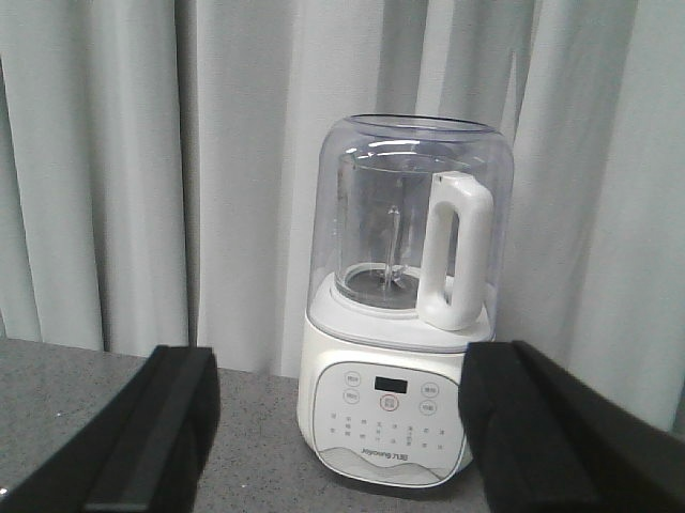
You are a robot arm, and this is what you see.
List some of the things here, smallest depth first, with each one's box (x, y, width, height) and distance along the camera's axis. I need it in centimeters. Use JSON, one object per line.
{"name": "white blender", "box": [298, 114, 215, 373], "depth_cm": 52.3}
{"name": "gray curtain", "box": [0, 0, 685, 429], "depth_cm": 66.6}

